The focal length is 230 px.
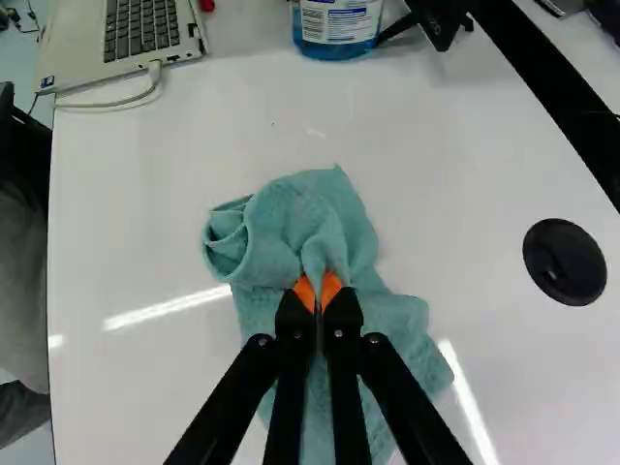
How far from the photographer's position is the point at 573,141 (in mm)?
279

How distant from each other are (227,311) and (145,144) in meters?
0.215

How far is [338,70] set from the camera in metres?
0.302

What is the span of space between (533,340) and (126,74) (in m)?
0.544

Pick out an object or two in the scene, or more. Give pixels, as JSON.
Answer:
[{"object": "green towel", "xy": [305, 219]}]

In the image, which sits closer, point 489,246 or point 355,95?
point 489,246

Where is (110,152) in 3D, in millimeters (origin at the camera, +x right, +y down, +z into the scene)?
(-235, -100, 258)

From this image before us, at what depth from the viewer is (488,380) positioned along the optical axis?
19.6 cm

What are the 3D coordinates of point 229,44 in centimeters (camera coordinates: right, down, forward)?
(-12.3, -27.1, 31.5)

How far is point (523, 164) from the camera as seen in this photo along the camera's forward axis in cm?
26.1

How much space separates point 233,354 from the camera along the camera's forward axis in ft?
0.656

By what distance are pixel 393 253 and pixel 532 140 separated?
0.745 ft

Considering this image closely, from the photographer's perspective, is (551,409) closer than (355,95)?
Yes

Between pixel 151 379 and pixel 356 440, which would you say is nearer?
pixel 356 440

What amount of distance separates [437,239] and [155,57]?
0.407 metres

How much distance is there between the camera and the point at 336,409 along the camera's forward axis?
0.091 m

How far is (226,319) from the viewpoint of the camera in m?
0.209

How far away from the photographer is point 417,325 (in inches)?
7.71
